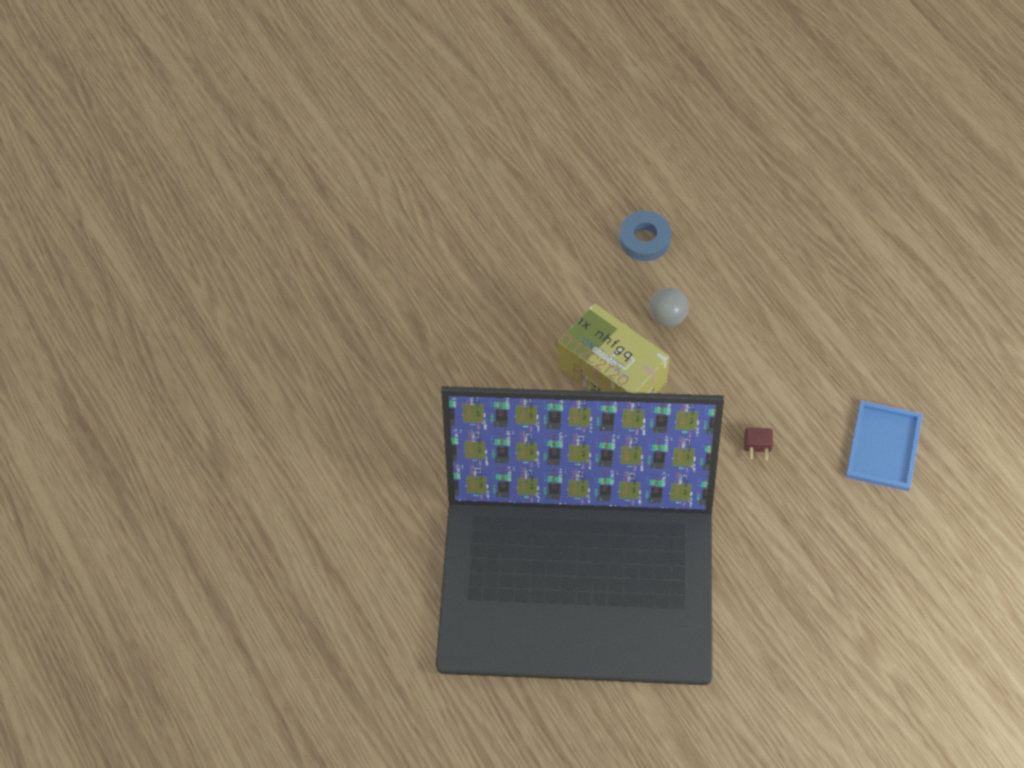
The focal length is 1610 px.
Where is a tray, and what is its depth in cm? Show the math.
Position in the image: (884, 446)
Edge pixels: (853, 440), (915, 452)
Size in pixels = √((915 - 853)² + (452 - 440)²) = 63 px
True size ≈ 7.9 cm
Distance = focal length × true size / size in pixels = 1610 × 7.9 / 63 = 201.9 cm
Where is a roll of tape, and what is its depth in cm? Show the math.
Position in the image: (642, 247)
Edge pixels: (620, 236), (670, 236)
Size in pixels = 670 - 620 = 50 px
True size ≈ 6.8 cm
Distance = focal length × true size / size in pixels = 1610 × 6.8 / 50 = 219.0 cm
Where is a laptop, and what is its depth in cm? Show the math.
Position in the image: (579, 534)
Edge pixels: (573, 679), (582, 391)
Size in pixels = √((582 - 573)² + (679 - 391)²) = 288 px
True size ≈ 34.4 cm
Distance = focal length × true size / size in pixels = 1610 × 34.4 / 288 = 192.3 cm
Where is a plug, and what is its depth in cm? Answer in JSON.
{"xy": [758, 441], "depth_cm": 204.3}
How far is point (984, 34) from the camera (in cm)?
237.6
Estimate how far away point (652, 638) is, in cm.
193.6
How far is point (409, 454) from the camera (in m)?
2.078
